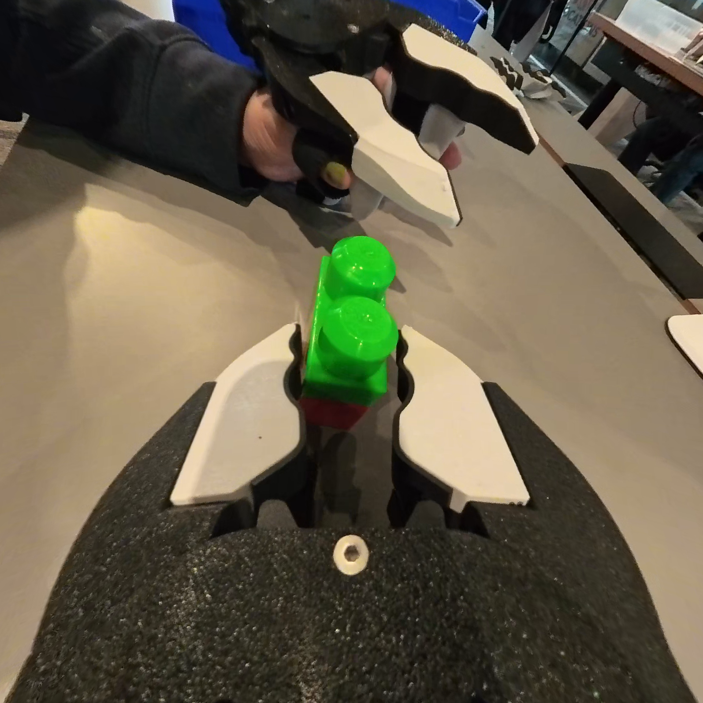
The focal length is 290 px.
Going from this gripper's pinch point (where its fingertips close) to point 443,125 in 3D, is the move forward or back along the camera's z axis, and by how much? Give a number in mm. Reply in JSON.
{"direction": "forward", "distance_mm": 34}

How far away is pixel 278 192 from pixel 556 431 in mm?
271

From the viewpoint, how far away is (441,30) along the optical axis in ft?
0.53

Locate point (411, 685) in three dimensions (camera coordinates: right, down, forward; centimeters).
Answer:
(0.7, 4.1, 3.6)

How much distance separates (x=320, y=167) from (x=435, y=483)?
156 millimetres

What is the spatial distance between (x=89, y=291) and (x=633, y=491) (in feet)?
1.12

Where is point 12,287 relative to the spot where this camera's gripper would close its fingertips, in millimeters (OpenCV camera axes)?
(-173, -23, 8)

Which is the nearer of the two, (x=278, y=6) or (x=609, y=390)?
(x=278, y=6)

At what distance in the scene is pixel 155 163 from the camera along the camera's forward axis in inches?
8.65

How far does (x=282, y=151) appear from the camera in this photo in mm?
196

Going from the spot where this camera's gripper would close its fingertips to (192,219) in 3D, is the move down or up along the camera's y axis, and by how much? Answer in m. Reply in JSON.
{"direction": "up", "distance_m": 0.081}

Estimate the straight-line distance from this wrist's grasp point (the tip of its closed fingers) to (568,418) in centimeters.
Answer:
16.8

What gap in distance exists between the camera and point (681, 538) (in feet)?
0.58

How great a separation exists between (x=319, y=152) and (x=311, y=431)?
0.14 metres

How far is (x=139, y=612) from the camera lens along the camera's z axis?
1.66 inches

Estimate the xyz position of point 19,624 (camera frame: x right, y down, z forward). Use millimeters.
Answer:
(-110, 91, 98)

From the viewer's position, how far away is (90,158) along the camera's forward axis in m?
0.21

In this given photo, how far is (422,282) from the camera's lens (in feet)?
0.76

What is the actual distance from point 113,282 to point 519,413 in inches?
8.16

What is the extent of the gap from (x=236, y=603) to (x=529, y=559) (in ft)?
0.16

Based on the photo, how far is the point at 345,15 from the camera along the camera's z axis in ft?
0.48

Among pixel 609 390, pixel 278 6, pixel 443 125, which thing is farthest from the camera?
pixel 609 390

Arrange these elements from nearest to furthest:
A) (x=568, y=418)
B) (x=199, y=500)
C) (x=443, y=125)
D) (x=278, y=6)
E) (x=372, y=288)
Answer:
(x=199, y=500) → (x=372, y=288) → (x=278, y=6) → (x=443, y=125) → (x=568, y=418)

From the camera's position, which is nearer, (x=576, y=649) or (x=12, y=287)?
(x=576, y=649)

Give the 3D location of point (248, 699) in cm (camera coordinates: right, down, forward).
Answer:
(-1.2, 4.2, 3.5)

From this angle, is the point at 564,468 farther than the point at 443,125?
No

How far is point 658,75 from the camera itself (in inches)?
52.46
